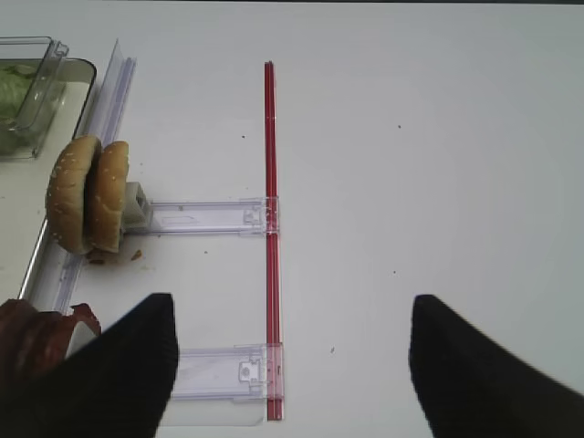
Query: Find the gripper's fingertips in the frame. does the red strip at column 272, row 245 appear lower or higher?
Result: higher
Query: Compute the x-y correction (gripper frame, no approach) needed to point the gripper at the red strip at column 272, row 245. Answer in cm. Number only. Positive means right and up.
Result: -1.8, -10.2
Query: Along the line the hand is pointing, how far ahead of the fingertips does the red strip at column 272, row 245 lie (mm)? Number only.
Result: 249
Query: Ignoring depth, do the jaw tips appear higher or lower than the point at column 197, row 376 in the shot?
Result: higher
